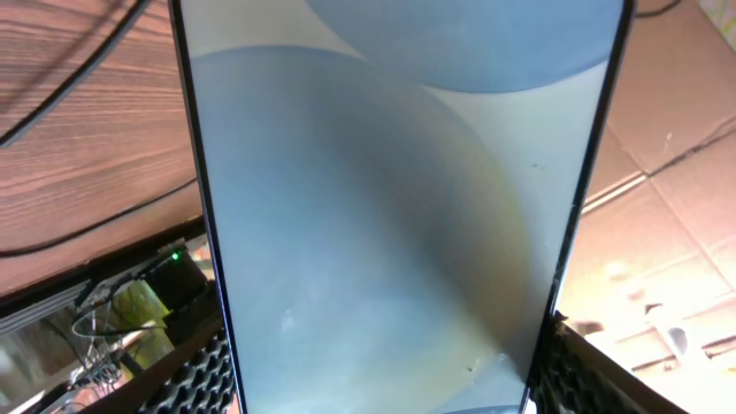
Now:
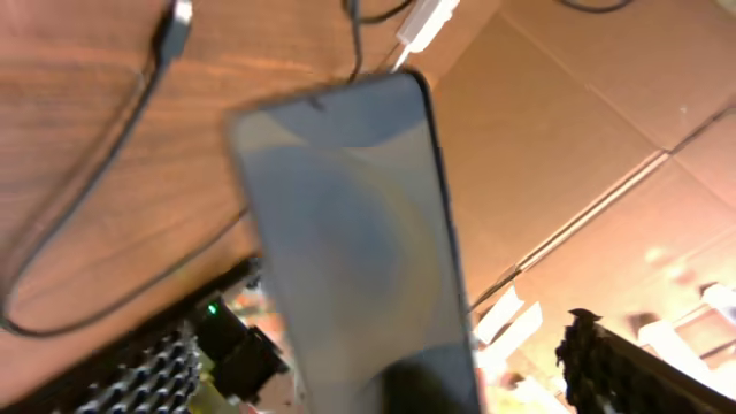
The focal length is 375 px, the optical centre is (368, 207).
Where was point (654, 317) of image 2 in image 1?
[600, 328]
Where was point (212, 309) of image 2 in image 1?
[174, 256]
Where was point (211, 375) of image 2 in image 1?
[165, 322]
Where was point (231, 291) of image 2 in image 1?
[195, 241]
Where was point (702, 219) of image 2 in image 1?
[663, 243]
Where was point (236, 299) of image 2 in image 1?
[198, 250]
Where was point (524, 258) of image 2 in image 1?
hidden
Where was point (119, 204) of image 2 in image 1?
[94, 122]
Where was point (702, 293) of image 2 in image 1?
[647, 312]
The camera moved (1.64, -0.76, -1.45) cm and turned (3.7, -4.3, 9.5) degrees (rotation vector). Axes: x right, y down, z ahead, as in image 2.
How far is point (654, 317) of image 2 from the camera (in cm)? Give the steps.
In image 1: (600, 328)
Lens distortion: small
Without the rotation = (600, 328) rotated by (-3.7, 4.3, -9.5) degrees = (667, 317)
Disparity in x = 667 - 654 = 13 px
Pixels from centre = 667 - 368 = 299 px
Depth = (focal length · move right - pixels from centre · move ahead) / disparity = (375 · 1.64 - 299 · (-1.45)) / 13 = (615 - (-433.55)) / 13 = 1048.55 / 13 = 80.7 cm
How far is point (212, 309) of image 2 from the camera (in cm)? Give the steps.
In image 1: (174, 256)
Lens distortion: small
Without the rotation = (174, 256) rotated by (-3.7, 4.3, -9.5) degrees = (218, 307)
Disparity in x = 218 - 212 = 6 px, too small to triangulate
Depth by eye ≈ 50.9 cm
